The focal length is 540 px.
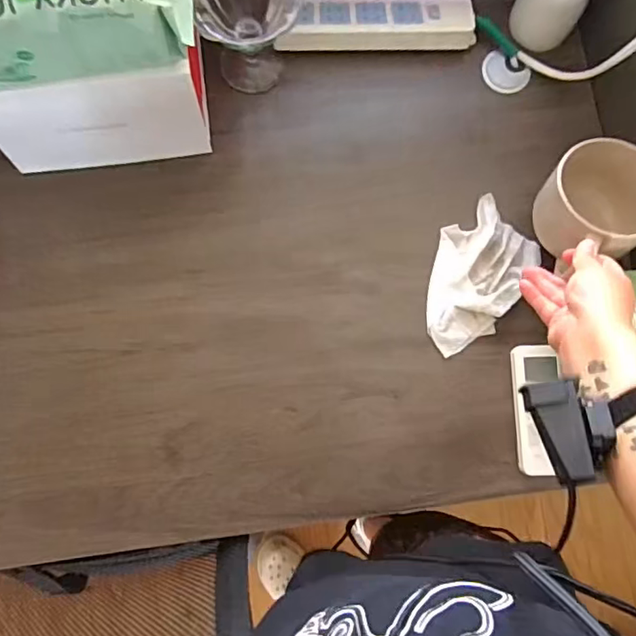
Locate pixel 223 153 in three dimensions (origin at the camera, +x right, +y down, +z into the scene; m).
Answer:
(-0.110, -0.189, 0.644)

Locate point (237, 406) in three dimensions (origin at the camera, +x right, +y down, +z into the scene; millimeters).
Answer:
(-85, 95, 575)

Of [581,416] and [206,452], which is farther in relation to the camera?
[206,452]

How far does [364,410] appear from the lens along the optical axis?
1.896 ft

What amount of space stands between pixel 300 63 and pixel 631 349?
48.3cm

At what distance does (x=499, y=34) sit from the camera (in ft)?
2.19

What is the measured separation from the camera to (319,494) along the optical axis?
1.818 feet

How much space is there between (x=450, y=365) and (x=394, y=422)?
0.09 m

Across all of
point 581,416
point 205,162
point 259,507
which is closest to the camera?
point 581,416

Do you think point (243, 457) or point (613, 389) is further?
point (243, 457)

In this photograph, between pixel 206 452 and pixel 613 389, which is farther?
pixel 206 452

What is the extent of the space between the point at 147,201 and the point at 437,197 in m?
0.33

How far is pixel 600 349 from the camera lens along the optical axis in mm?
414

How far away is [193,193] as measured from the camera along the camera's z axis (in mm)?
637

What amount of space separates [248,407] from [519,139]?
435 millimetres

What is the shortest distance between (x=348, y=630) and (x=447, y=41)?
2.082ft

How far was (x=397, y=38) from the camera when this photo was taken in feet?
2.14

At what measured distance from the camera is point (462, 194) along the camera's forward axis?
634 millimetres

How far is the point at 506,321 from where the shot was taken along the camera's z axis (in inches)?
24.05

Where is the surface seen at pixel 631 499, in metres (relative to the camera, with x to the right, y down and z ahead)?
(0.209, 0.121, 0.355)

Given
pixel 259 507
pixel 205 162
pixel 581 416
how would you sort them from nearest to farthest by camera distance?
pixel 581 416
pixel 259 507
pixel 205 162

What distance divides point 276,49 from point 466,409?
0.47 meters

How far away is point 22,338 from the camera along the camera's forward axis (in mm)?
591
